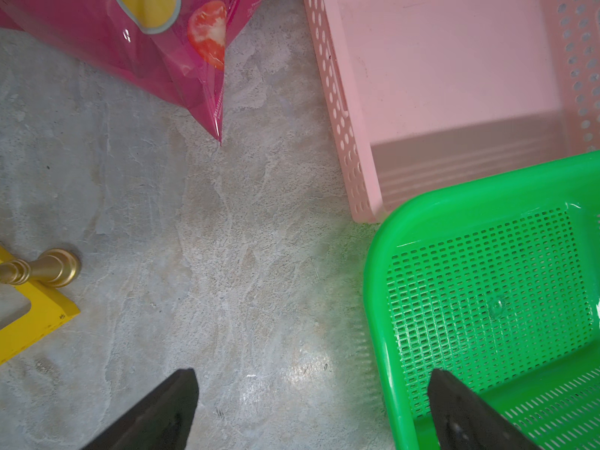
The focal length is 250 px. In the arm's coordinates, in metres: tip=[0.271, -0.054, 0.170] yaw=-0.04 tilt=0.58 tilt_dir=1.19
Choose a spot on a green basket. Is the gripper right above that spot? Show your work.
Green basket: at (524, 275)
Spot straight below the gripper: (282, 299)
Error right in the picture ≈ 0.285 m
Error up in the picture ≈ 0.014 m
Picture right, in the arm's axes = (cos(yaw), sin(yaw)) = (cos(-0.04), sin(-0.04)) = (0.999, -0.040)
Picture up, in the arm's axes = (-sin(yaw), cos(yaw)) = (0.040, 0.999)
Move = error right × picture right + error up × picture up = 0.285 × (0.999, -0.040) + 0.014 × (0.040, 0.999) = (0.285, 0.003) m
Goal = tip + move = (0.271, -0.054) + (0.285, 0.003) = (0.556, -0.051) m
Length of the move = √(0.285² + 0.003²) = 0.285 m
Lined up (within 0.02 m)? 0.285 ≥ 0.02, so no
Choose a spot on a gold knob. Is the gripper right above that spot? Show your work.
Gold knob: at (54, 269)
Spot straight below the gripper: (282, 299)
Error right in the picture ≈ -0.181 m
Error up in the picture ≈ 0.033 m
Picture right, in the arm's axes = (cos(yaw), sin(yaw)) = (cos(-0.04), sin(-0.04)) = (0.999, -0.040)
Picture up, in the arm's axes = (-sin(yaw), cos(yaw)) = (0.040, 0.999)
Move = error right × picture right + error up × picture up = -0.181 × (0.999, -0.040) + 0.033 × (0.040, 0.999) = (-0.179, 0.040) m
Goal = tip + move = (0.271, -0.054) + (-0.179, 0.040) = (0.092, -0.014) m
Length of the move = √((-0.179)² + 0.040²) = 0.183 m
Lined up (within 0.02 m)? 0.183 ≥ 0.02, so no
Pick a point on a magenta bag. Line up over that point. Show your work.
Magenta bag: at (159, 42)
Spot straight below the gripper: (282, 299)
Error right in the picture ≈ -0.083 m
Error up in the picture ≈ 0.164 m
Picture right, in the arm's axes = (cos(yaw), sin(yaw)) = (cos(-0.04), sin(-0.04)) = (0.999, -0.040)
Picture up, in the arm's axes = (-sin(yaw), cos(yaw)) = (0.040, 0.999)
Move = error right × picture right + error up × picture up = -0.083 × (0.999, -0.040) + 0.164 × (0.040, 0.999) = (-0.076, 0.167) m
Goal = tip + move = (0.271, -0.054) + (-0.076, 0.167) = (0.195, 0.113) m
Length of the move = √((-0.076)² + 0.167²) = 0.183 m
Lined up before moving (within 0.02 m)? 0.183 ≥ 0.02, so no
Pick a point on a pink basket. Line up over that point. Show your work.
Pink basket: at (470, 89)
Spot straight below the gripper: (282, 299)
Error right in the picture ≈ 0.219 m
Error up in the picture ≈ 0.221 m
Picture right, in the arm's axes = (cos(yaw), sin(yaw)) = (cos(-0.04), sin(-0.04)) = (0.999, -0.040)
Picture up, in the arm's axes = (-sin(yaw), cos(yaw)) = (0.040, 0.999)
Move = error right × picture right + error up × picture up = 0.219 × (0.999, -0.040) + 0.221 × (0.040, 0.999) = (0.228, 0.212) m
Goal = tip + move = (0.271, -0.054) + (0.228, 0.212) = (0.499, 0.158) m
Length of the move = √(0.228² + 0.212²) = 0.311 m
Lined up before moving (within 0.02 m)? 0.311 ≥ 0.02, so no
